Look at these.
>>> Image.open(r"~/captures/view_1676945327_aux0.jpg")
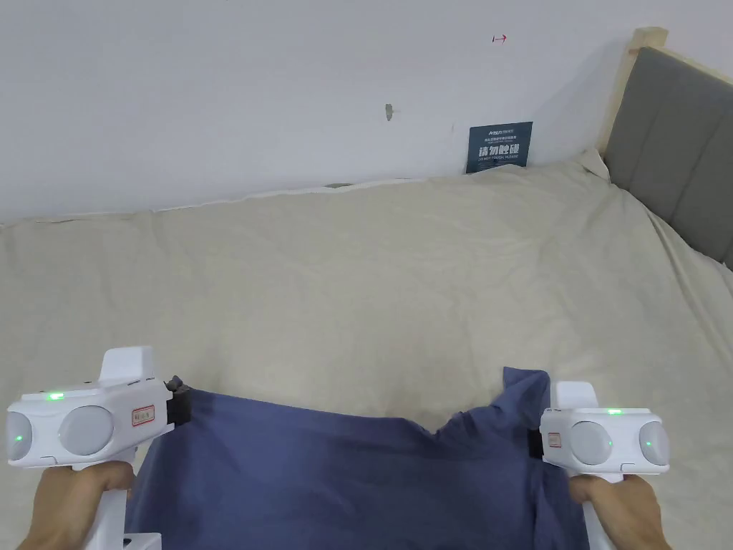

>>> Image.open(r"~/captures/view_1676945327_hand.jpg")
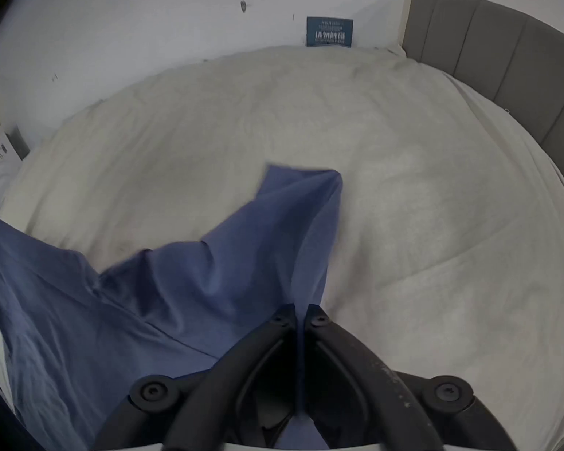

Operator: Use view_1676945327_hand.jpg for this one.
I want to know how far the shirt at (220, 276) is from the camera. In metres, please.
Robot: 0.134 m.
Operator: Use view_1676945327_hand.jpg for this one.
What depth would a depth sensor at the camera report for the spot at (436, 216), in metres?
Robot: 0.142 m.
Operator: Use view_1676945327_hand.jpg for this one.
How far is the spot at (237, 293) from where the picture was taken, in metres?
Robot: 0.129 m.
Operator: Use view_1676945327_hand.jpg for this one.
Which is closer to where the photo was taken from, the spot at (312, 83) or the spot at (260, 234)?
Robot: The spot at (260, 234).
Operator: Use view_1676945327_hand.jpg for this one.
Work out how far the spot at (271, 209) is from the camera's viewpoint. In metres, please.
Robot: 0.151 m.
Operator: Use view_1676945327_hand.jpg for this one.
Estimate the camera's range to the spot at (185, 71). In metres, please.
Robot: 0.463 m.
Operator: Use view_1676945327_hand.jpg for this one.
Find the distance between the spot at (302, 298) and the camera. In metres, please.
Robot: 0.118 m.
